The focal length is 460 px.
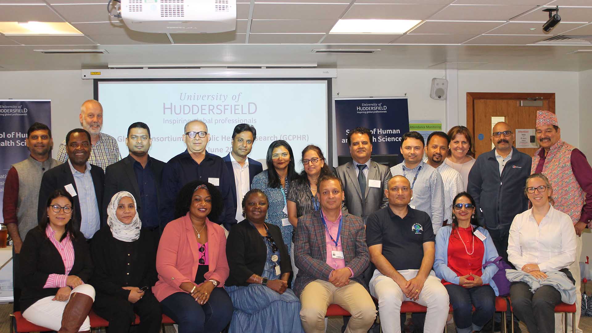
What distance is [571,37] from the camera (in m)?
5.17

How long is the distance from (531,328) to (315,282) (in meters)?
1.64

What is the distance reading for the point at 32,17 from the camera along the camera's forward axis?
4.14 m

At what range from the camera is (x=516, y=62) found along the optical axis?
6.46 m

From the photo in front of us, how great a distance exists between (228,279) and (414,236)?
4.91 feet

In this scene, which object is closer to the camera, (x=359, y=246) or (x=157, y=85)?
(x=359, y=246)

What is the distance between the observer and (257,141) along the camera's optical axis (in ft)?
20.7

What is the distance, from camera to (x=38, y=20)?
4230 millimetres

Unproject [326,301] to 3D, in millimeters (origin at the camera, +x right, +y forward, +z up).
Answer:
(222, 3402, -998)

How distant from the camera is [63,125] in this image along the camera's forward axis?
6.42 m

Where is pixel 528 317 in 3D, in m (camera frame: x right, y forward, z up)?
(1.73, 3.44, -1.13)

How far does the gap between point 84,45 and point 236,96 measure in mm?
1936

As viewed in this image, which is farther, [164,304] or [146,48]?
[146,48]

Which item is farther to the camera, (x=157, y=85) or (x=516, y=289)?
(x=157, y=85)

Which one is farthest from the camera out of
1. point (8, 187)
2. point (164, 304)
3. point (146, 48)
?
point (146, 48)

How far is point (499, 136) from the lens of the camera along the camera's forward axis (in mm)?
4230

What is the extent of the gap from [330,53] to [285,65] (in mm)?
798

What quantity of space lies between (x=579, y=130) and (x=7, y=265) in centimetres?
824

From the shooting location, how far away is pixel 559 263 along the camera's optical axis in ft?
11.8

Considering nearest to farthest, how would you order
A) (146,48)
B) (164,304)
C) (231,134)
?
(164,304)
(146,48)
(231,134)

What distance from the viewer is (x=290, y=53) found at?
5.74 metres

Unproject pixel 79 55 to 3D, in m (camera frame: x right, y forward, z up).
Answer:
(-2.65, 5.62, 1.35)

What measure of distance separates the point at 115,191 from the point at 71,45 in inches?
91.7
